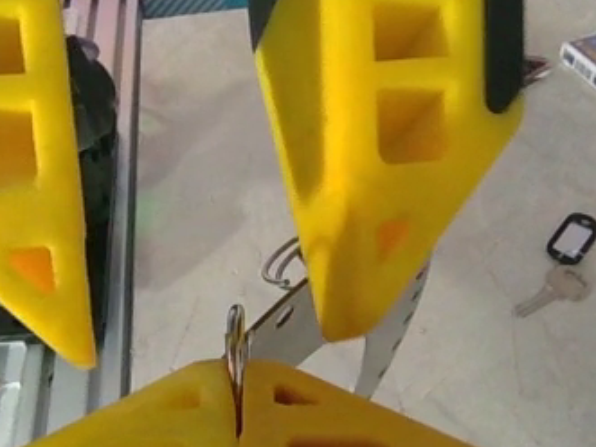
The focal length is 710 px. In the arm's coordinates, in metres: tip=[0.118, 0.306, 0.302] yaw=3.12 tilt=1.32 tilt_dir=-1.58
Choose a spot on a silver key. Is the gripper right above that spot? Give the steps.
Silver key: pixel (566, 283)
Where the gripper would land: below the image
Offset right in the image ≈ 0.194 m
Offset up in the image ≈ 0.225 m
Image right, in the arm's axes = (cos(yaw), sin(yaw)) = (cos(3.12), sin(3.12)) = (-1.000, 0.022)
Image up, in the arm's axes = (-sin(yaw), cos(yaw)) = (-0.022, -1.000)
Move = offset right × image right + offset up × image up = 0.194 × (-1.000, 0.022) + 0.225 × (-0.022, -1.000) = (-0.199, -0.221) m
Target = tip + move = (0.118, 0.306) + (-0.199, -0.221) = (-0.081, 0.085) m
Distance to move = √((-0.199)² + (-0.221)²) = 0.297 m
Lined up (within 0.02 m)? 0.297 ≥ 0.02, so no
